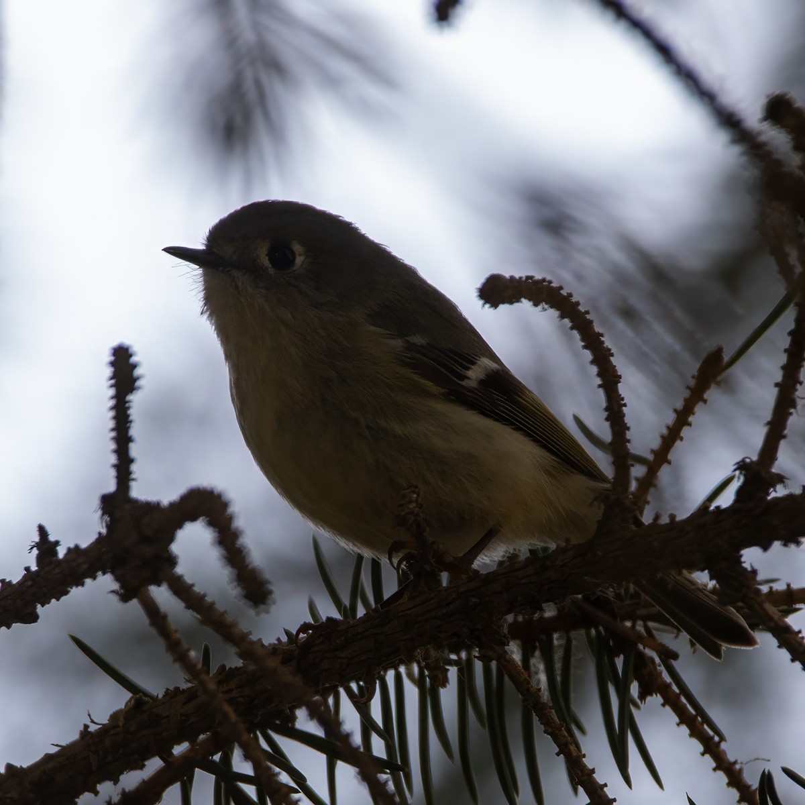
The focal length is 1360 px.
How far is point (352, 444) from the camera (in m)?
0.198
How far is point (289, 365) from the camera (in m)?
0.206
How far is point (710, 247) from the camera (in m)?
0.217
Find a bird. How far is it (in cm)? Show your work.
Position in the image: (397, 405)
Opposite edges: (168, 248), (719, 655)
Span in pixels = √((719 - 168)² + (655 - 248)²) = 685 px
Physical span ≈ 10.6 cm
Distance from the camera = focal length · physical span / span in pixels = 1360 · 10.6 / 685 = 21.0 cm
